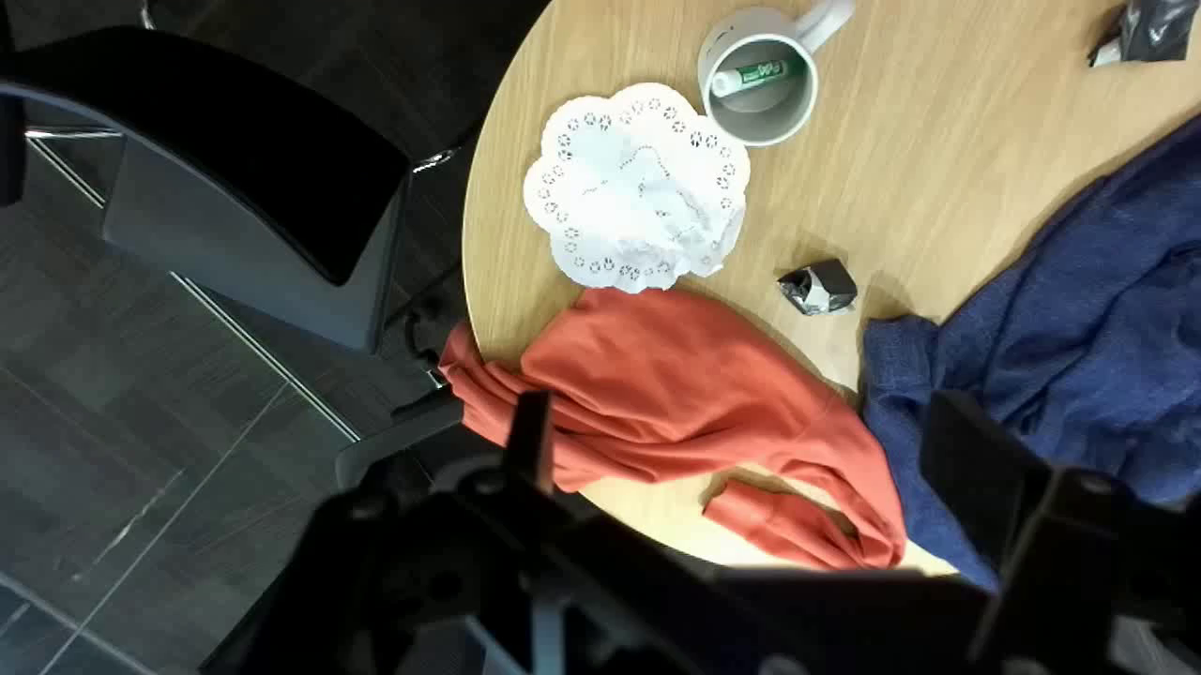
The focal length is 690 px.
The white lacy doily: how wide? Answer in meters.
0.226 m
